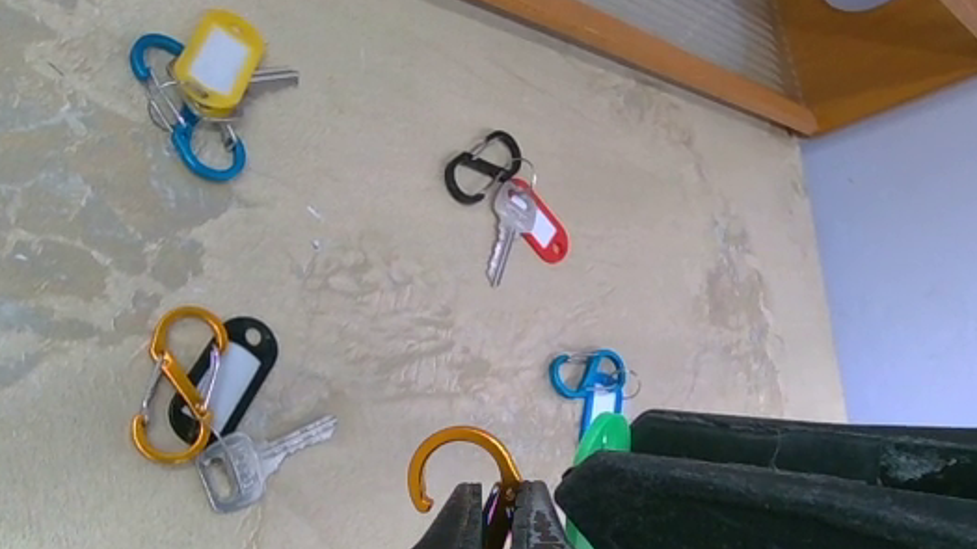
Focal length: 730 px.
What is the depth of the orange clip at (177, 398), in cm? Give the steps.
Real size ~ 5.1 cm
Endpoints: (163, 461), (199, 307)
Apparent size = sqrt((199 - 163)**2 + (461 - 307)**2) = 158 px
Distance = focal length * real size / apparent size = 730 * 5.1 / 158 = 23.6 cm
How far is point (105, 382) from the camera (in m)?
0.219
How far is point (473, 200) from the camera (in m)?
0.331
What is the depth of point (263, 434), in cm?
25.2
